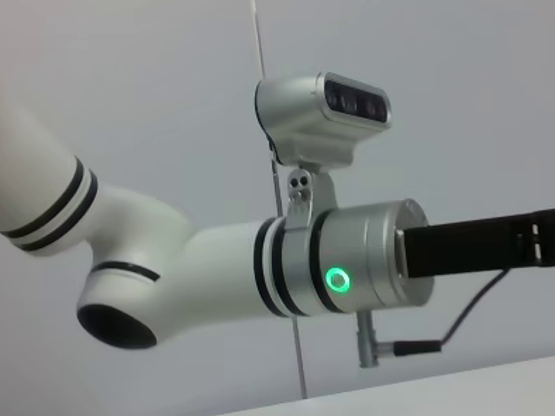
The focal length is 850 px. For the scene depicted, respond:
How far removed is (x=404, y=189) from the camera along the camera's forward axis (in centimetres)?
82.9

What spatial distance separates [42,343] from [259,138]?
273mm

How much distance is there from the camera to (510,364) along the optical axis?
0.853 metres

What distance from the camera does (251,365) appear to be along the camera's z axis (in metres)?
0.812

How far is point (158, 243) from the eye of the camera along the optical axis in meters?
0.533

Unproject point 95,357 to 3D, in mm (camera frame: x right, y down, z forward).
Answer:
(-167, 138, 795)

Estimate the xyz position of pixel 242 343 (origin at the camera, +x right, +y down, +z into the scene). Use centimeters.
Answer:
(-3.3, 12.9, 81.0)

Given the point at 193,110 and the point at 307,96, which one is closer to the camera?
the point at 307,96

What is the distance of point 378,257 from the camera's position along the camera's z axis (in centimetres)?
46.2

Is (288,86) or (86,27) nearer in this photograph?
(288,86)

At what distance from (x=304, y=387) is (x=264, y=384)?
0.041 meters

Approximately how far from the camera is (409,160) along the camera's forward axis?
0.827 metres

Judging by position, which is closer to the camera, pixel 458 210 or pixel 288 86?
pixel 288 86

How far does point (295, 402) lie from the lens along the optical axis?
0.823m

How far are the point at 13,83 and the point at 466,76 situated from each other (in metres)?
0.423

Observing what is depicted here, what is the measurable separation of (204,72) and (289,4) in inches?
4.01

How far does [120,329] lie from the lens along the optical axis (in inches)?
20.86

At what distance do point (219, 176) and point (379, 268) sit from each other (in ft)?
1.216

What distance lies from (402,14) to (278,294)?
417 mm

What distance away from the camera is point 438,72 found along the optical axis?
825 mm

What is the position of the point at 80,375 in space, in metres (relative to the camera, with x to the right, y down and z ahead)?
(-0.180, 0.154, 0.795)
